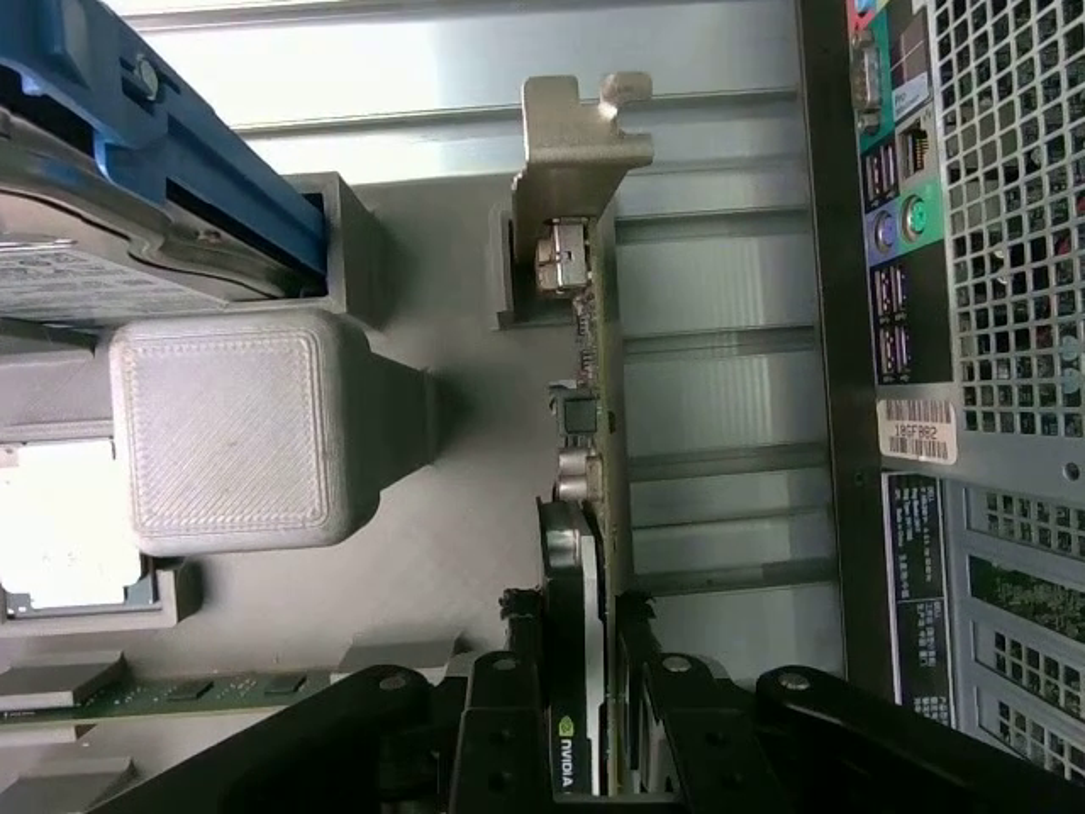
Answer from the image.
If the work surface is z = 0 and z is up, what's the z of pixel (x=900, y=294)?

Around 3.4 cm.

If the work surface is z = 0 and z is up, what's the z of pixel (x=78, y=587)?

Around 1.7 cm.

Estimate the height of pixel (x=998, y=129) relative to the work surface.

Around 7.6 cm.

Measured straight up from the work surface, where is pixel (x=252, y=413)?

Around 14.3 cm.

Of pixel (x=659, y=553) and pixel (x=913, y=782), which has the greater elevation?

Pixel (x=913, y=782).

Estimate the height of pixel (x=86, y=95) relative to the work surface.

Around 14.2 cm.

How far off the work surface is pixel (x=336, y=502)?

Around 14.2 cm.

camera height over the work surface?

Around 22.1 cm.

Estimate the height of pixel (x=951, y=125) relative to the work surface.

Around 6.1 cm.

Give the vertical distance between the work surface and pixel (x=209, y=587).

Around 0.0 cm.

